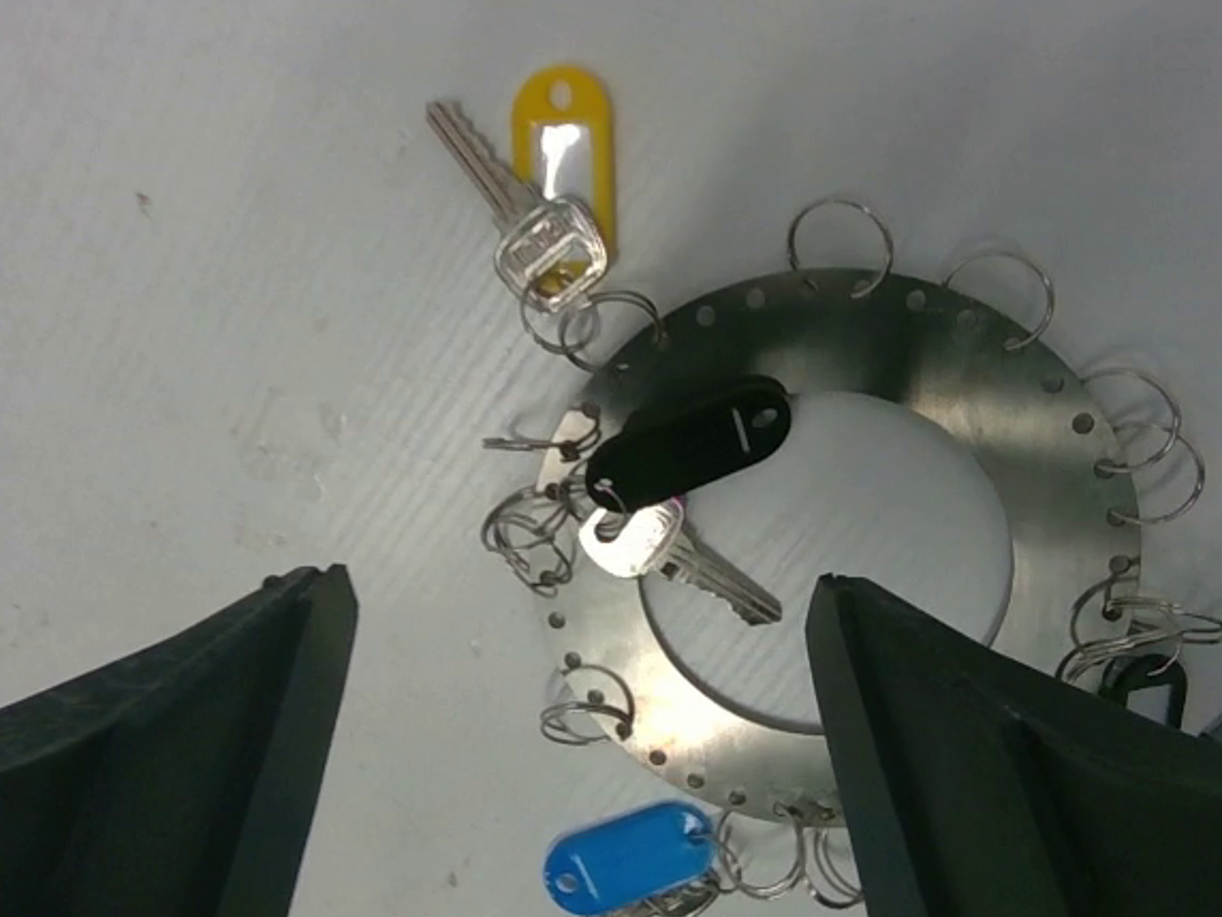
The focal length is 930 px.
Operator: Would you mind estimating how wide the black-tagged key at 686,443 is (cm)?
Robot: 2.0 centimeters
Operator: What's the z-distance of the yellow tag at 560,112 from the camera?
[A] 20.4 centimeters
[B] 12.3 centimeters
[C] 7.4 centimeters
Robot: [A] 20.4 centimeters
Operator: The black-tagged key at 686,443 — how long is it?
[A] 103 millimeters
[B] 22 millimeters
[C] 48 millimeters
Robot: [C] 48 millimeters
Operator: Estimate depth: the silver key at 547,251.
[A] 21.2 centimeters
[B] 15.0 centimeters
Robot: [A] 21.2 centimeters
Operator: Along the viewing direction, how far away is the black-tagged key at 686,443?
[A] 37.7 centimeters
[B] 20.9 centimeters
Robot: [B] 20.9 centimeters
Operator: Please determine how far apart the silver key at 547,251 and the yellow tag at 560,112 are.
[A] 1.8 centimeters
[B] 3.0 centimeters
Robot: [B] 3.0 centimeters
